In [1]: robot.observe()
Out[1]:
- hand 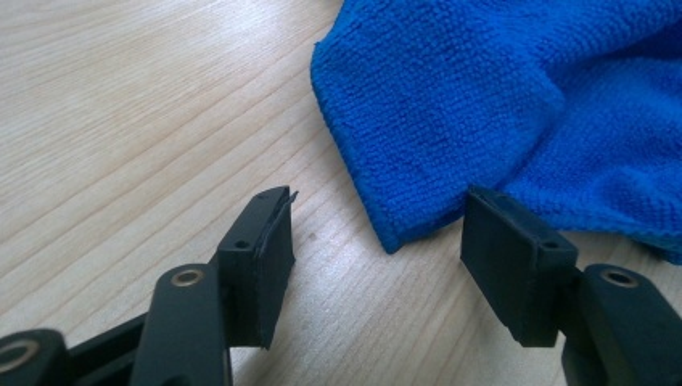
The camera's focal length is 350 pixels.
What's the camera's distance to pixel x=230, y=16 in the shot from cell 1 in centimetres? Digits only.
16.2
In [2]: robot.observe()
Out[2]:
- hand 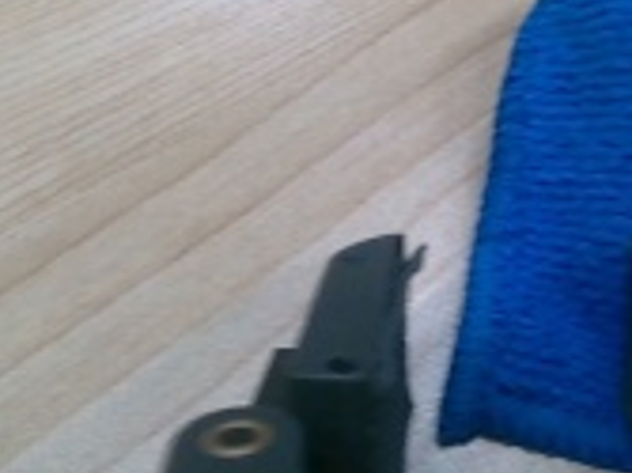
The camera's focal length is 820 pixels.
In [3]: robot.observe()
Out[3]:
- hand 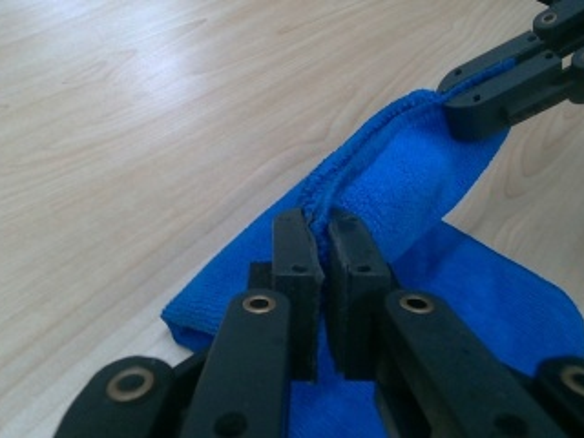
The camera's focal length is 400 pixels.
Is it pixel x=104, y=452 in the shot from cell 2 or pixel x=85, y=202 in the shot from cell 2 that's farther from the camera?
pixel x=85, y=202 in the shot from cell 2
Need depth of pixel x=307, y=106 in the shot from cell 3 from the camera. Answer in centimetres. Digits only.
29.0
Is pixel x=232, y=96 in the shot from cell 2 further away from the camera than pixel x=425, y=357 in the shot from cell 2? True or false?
true
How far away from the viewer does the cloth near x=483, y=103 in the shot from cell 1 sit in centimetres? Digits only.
11.1
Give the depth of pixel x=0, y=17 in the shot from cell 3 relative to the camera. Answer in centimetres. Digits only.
29.9
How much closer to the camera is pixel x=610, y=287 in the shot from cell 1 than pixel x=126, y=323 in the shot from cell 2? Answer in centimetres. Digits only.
5.7
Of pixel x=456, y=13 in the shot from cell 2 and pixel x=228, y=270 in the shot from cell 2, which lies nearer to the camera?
pixel x=228, y=270 in the shot from cell 2
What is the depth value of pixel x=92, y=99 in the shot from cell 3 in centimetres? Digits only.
26.3
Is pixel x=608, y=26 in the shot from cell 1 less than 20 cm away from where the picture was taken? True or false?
true
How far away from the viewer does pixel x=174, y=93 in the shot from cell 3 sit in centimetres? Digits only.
27.8
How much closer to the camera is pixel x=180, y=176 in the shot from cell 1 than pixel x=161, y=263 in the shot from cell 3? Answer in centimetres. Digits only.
8.4
